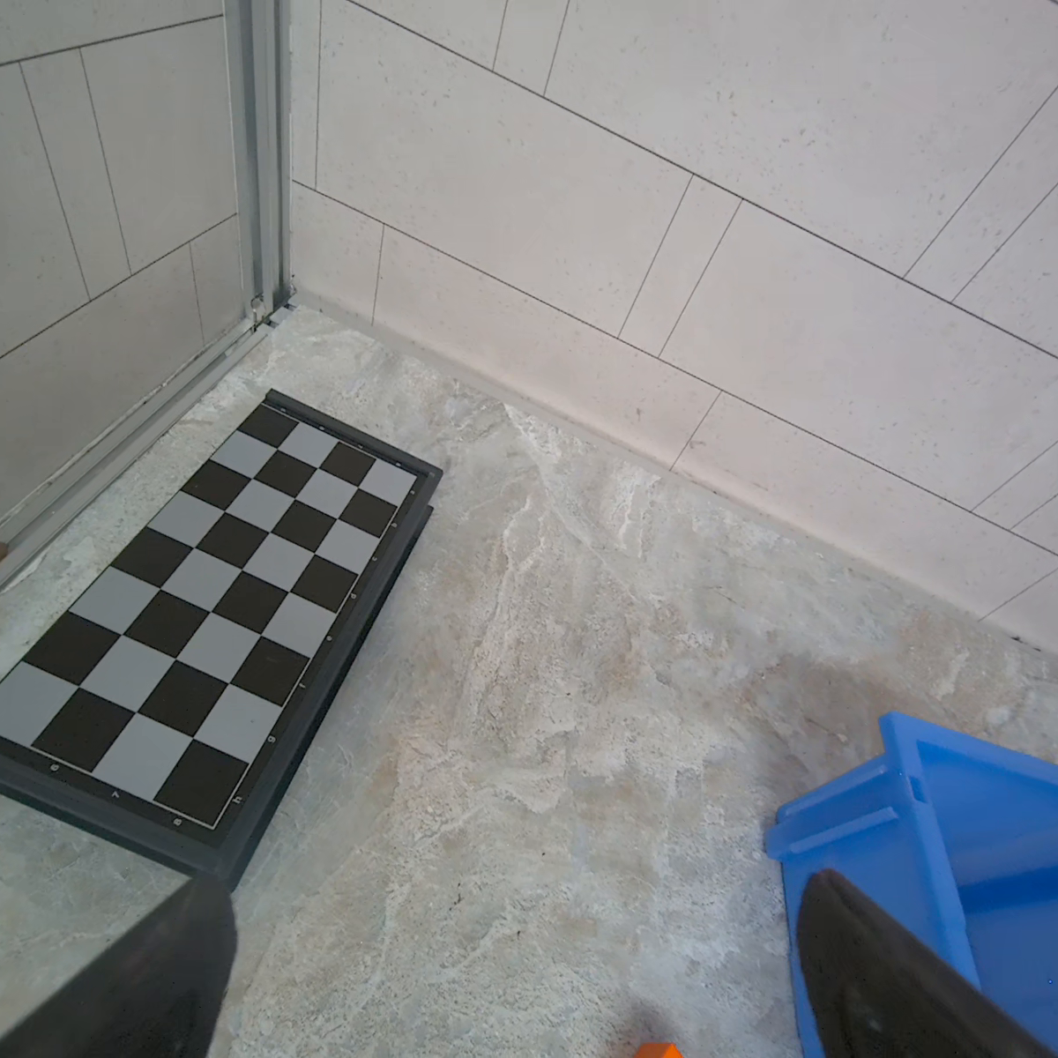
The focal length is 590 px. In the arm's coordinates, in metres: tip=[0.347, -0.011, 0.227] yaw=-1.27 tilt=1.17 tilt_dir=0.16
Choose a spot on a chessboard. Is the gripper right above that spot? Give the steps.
Chessboard: pixel (209, 623)
Where the gripper would land: (378, 989)
Gap right in the picture: about -0.104 m
Gap up in the picture: about 0.131 m
Picture right, in the arm's axes = (cos(yaw), sin(yaw)) = (cos(-1.27), sin(-1.27)) = (0.296, -0.955)
Picture up, in the arm's axes = (-sin(yaw), cos(yaw)) = (0.955, 0.296)
Move = gap right * picture right + gap up * picture up = -0.104 * (0.296, -0.955) + 0.131 * (0.955, 0.296) = (0.094, 0.138) m
Goal = tip + move = (0.347, -0.011) + (0.094, 0.138) = (0.441, 0.127) m
Distance to move = sqrt(0.094^2 + 0.138^2) = 0.167 m
Lined up (within 0.02 m)? 0.167 >= 0.02, so no
